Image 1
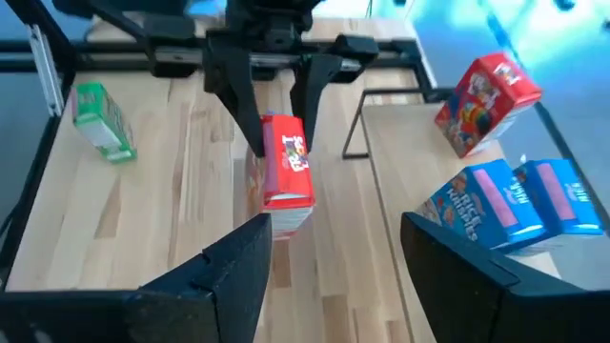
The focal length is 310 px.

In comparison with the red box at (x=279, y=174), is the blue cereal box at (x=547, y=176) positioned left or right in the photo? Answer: Right.
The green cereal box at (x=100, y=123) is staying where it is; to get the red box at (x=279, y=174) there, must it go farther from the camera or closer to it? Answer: Farther.
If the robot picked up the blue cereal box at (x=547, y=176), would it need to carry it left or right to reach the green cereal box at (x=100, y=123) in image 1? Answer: Left.
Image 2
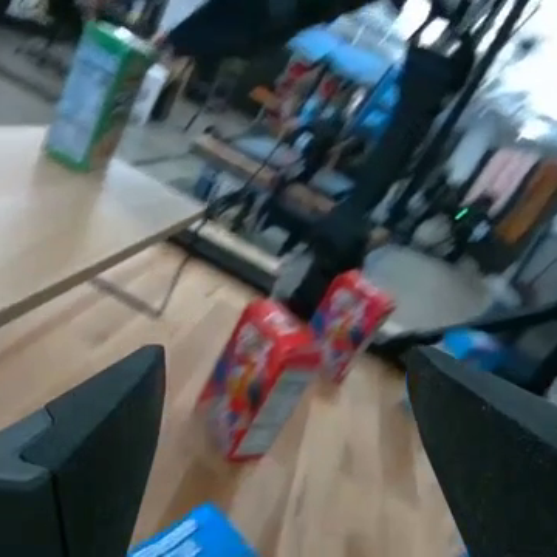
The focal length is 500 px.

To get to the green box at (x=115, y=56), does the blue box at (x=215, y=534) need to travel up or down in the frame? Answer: Up.
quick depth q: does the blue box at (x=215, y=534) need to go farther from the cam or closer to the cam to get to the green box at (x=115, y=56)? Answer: Farther.
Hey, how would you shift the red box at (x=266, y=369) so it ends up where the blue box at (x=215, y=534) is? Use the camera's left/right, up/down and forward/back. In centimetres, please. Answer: Left: 2.9 cm / down: 3.5 cm / back: 20.1 cm.
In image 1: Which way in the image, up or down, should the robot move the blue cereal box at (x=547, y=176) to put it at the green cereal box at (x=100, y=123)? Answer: Up.
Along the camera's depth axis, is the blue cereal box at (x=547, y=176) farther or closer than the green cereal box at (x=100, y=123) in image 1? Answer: Closer.
